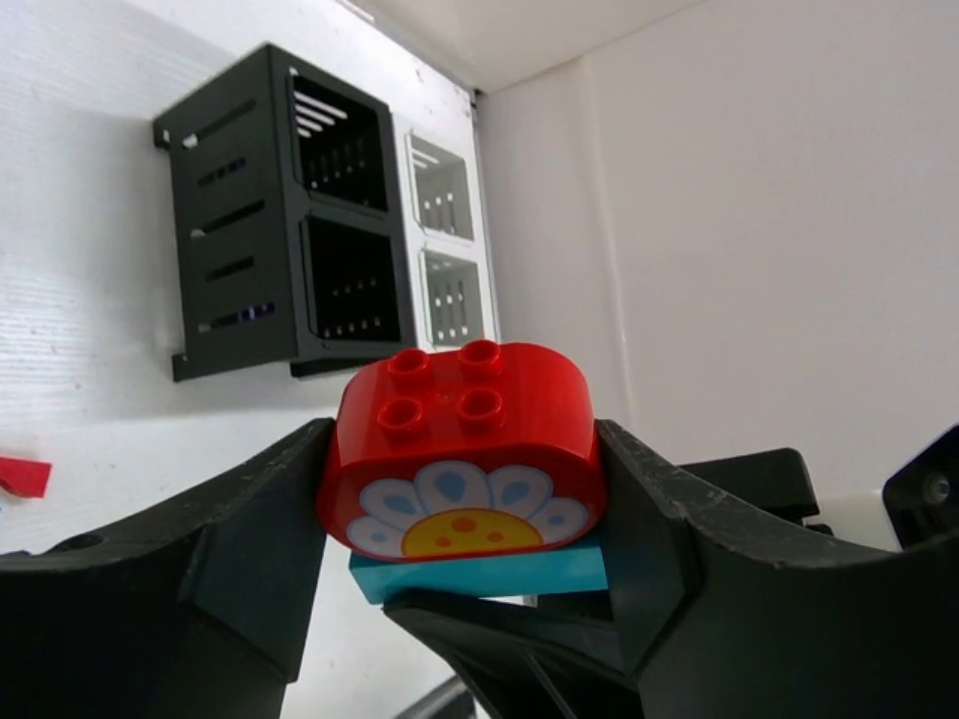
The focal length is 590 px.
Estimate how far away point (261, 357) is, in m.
0.35
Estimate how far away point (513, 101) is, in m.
0.83
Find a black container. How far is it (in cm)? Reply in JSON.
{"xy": [291, 246], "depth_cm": 33.7}
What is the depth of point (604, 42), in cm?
74.9
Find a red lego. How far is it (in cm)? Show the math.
Pixel: (465, 456)
Edges: (328, 462), (595, 437)
Span in the image = √((595 − 328)² + (462 − 437)²) = 268 px
True span ≈ 5.5 cm
Distance = focal length × true span / span in the image = 590 × 5.5 / 268 = 12.1 cm
